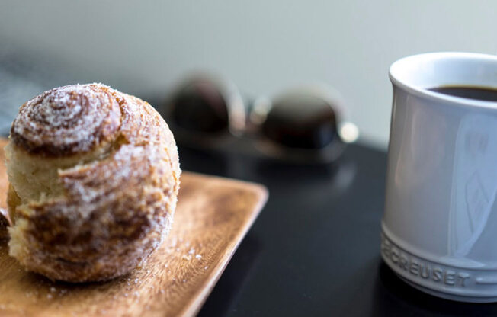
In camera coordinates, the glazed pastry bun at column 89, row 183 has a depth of 39.8 centimeters.
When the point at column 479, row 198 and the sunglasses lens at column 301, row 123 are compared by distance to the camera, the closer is the point at column 479, row 198.
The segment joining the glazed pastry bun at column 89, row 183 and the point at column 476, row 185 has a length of 17.6 centimeters.
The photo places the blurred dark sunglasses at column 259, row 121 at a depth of 62.4 centimeters.
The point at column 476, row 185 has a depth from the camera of 41.9 centimeters.
